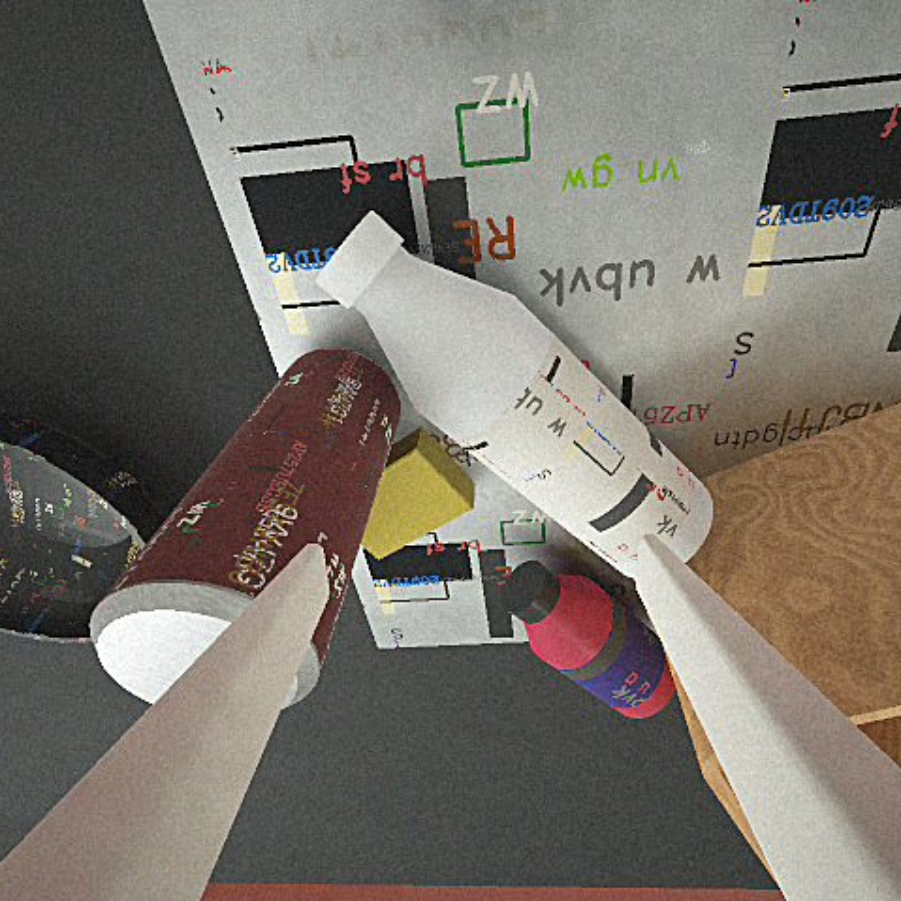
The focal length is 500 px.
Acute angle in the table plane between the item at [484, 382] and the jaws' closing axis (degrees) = 45
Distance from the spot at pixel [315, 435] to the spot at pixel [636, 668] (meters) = 0.212
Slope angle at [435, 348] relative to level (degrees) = 24
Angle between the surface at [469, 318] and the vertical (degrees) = 41
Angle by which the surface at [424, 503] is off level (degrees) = 0
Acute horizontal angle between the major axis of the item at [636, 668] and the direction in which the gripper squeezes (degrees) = 47
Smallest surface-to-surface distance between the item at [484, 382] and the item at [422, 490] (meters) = 0.024
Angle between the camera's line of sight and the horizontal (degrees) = 55
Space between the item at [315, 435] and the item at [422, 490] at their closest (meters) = 0.005
